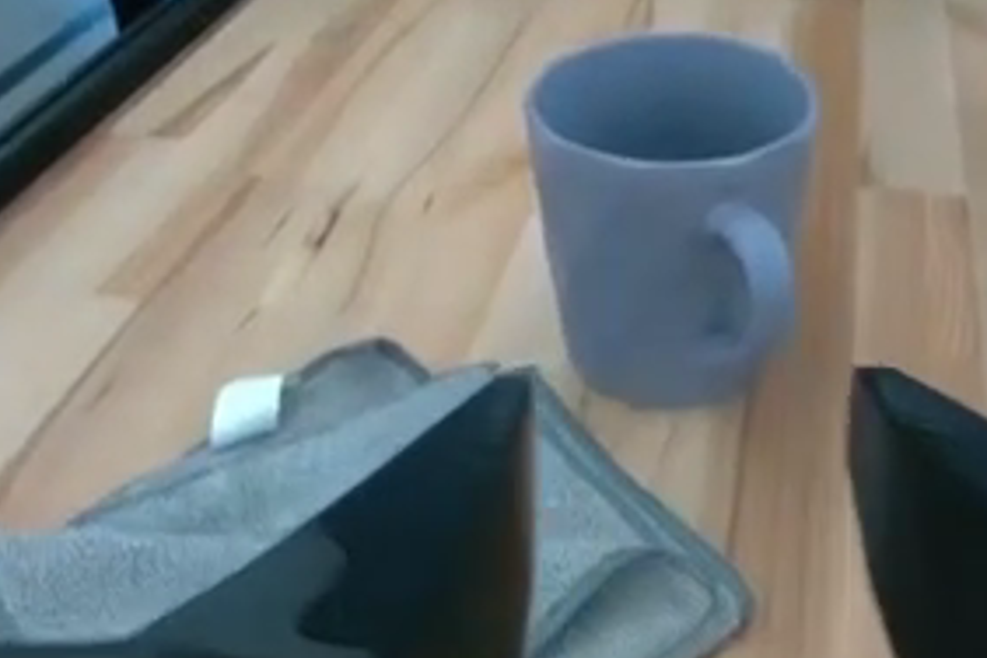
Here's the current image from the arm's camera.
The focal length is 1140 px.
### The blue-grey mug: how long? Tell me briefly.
Looks like 12.5 centimetres.

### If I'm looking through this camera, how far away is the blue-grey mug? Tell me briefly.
31.9 centimetres.

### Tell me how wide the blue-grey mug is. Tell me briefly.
Somewhere near 7.6 centimetres.

